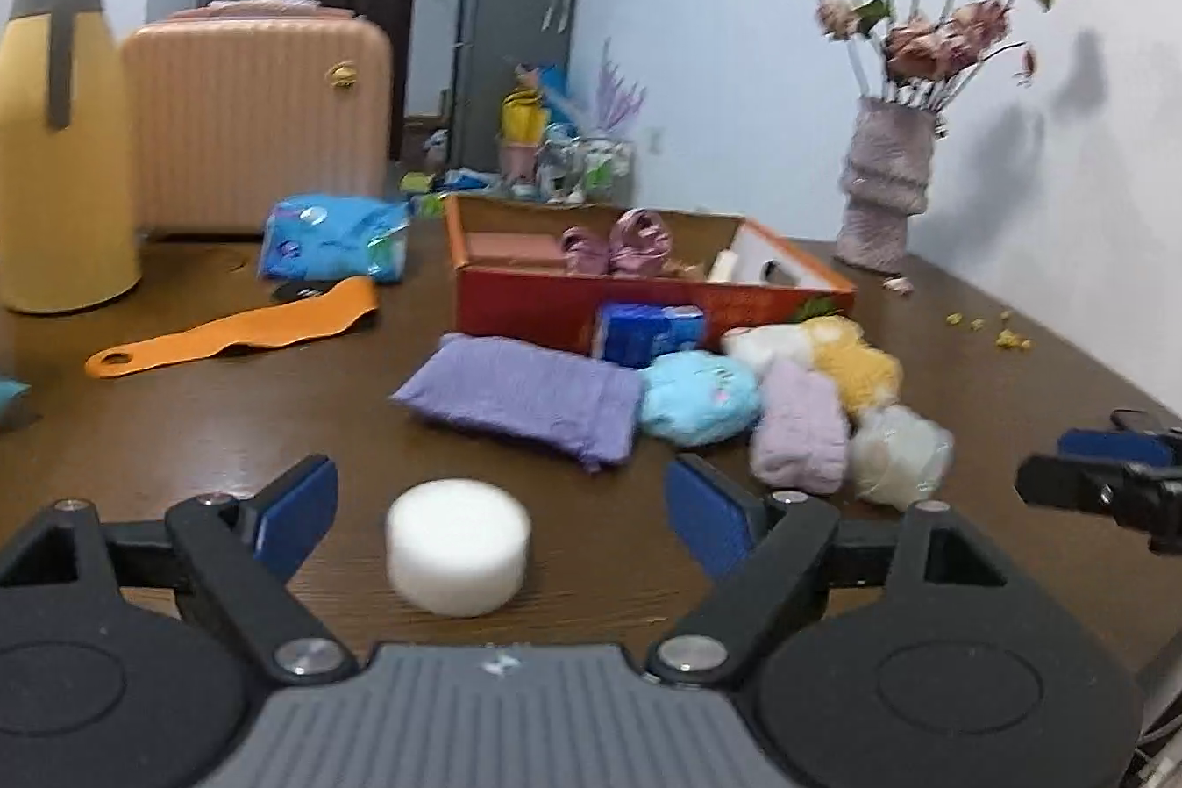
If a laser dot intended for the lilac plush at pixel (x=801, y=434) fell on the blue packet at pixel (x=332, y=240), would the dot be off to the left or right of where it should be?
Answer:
left
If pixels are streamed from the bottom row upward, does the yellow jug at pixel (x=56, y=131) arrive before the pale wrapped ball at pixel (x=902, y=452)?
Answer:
no
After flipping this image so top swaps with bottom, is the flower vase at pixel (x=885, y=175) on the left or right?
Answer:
right
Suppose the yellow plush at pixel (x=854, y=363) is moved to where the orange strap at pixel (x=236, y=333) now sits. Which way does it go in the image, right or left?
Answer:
left
